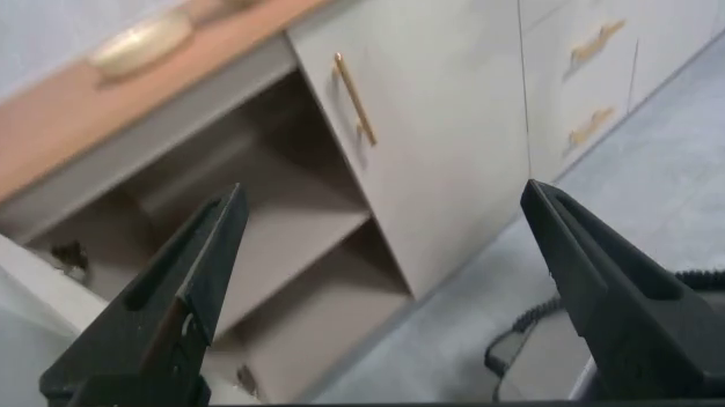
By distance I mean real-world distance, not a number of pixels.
d(pixel (704,128), pixel (235,72)): 1322 millimetres.
lens-to-pixel (686,330) distance: 68 millimetres.
distance from camera to pixel (705,117): 1115 millimetres.
Euclidean pixel (427,219)–pixel (705,117): 1006 millimetres.
Euclidean pixel (528,360)–pixel (686,330): 598 millimetres.
pixel (427,219) z distance from camera: 761 millimetres.
sensor-to-pixel (235,72) distance: 437 millimetres.
pixel (114,142)-pixel (528,360) closer to camera: Pixel (114,142).
